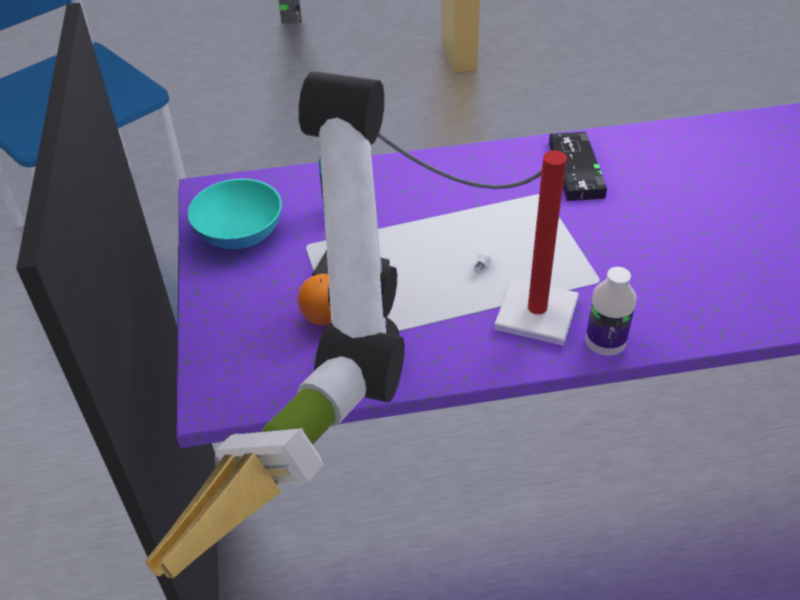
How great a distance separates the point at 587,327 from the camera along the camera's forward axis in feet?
4.230

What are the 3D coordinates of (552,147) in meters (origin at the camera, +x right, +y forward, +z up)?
(0.269, 1.605, 0.269)

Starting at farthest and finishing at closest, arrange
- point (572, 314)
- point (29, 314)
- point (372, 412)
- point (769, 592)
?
point (29, 314)
point (769, 592)
point (572, 314)
point (372, 412)

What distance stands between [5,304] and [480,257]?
1693 millimetres

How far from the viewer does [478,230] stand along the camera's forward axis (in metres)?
1.475

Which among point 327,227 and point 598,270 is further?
point 598,270

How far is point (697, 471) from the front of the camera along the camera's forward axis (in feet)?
6.924

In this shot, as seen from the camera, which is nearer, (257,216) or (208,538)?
(208,538)

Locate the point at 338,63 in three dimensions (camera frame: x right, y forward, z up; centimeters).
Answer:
(-23.0, 340.3, 88.5)

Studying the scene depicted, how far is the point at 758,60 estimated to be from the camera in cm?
333.6

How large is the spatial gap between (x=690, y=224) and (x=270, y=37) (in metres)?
2.466

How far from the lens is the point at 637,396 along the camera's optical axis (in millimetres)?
2268

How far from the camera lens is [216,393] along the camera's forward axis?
125.6cm

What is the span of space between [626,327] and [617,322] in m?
0.024

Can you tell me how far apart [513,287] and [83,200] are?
0.620 metres

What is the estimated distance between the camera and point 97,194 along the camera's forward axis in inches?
50.96

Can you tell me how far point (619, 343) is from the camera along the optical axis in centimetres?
126.9
